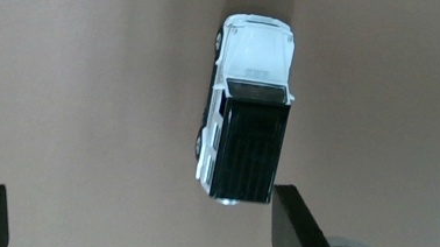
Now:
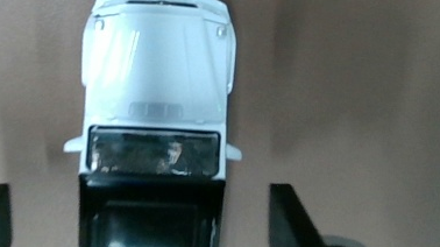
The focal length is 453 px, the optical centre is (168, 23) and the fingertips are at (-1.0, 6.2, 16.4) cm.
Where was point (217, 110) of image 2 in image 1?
[284, 76]
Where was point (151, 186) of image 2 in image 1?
[257, 104]
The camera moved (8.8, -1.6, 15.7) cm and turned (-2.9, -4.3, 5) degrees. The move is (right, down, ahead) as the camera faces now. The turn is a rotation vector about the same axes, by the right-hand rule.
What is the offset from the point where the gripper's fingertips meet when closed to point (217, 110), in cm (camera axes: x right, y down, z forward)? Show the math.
Same point in image 1: (284, 76)
Lens distortion: small
Without the rotation = (284, 76) rotated by (2.9, 4.3, -5) degrees = (324, 42)
Disparity in x = 324 − 217 = 107 px
Pixels from centre = 324 − 168 = 156 px
Depth = (focal length × move right − pixels from centre × move ahead) / disparity = (453 × 8.8 − 156 × 15.7) / 107 = (3986.4 − 2449.2) / 107 = 1537.2 / 107 = 14.4 cm
Right of the camera = (x − centre x) × depth / focal length = (217 − 168) × 14.4 / 453 = 1.6 cm
Down from the camera = (y − centre y) × depth / focal length = (110 − 23) × 14.4 / 453 = 2.8 cm
Offset = (right, down, depth) − fingertips = (1.6, 2.8, 14.4) − (-1.0, 6.2, 16.4) = (2.6, -3.4, -2.0) cm
If I closed now, would that point be between the fingertips? no
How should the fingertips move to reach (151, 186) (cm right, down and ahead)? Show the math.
Same point in image 1: (257, 104)
Lens distortion: small
Without the rotation = (257, 104) rotated by (2.9, 4.3, -5) degrees = (298, 72)
Disparity in x = 298 − 151 = 147 px
Pixels from centre = 298 − 168 = 130 px
Depth = (focal length × move right − pixels from centre × move ahead) / disparity = (453 × 8.8 − 130 × 15.7) / 147 = (3986.4 − 2041) / 147 = 1945.4 / 147 = 13.2 cm
Right of the camera = (x − centre x) × depth / focal length = (151 − 168) × 13.2 / 453 = -0.5 cm
Down from the camera = (y − centre y) × depth / focal length = (186 − 23) × 13.2 / 453 = 4.7 cm
Offset = (right, down, depth) − fingertips = (-0.5, 4.7, 13.2) − (-1.0, 6.2, 16.4) = (0.5, -1.5, -3.2) cm
If I closed now, would that point be between the fingertips? maybe
